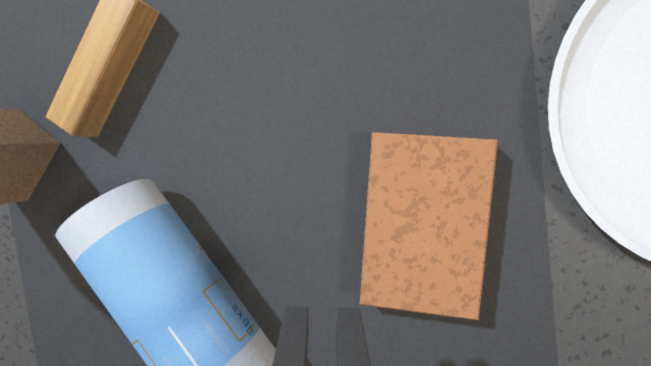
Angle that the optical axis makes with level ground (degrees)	77
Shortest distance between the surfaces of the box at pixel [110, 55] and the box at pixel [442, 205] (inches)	4.8
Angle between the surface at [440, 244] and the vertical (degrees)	90
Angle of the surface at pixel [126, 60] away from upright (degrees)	0
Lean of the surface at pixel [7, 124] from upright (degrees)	0
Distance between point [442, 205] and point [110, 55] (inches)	6.6
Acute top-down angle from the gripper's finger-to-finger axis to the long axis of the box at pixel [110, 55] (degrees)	59
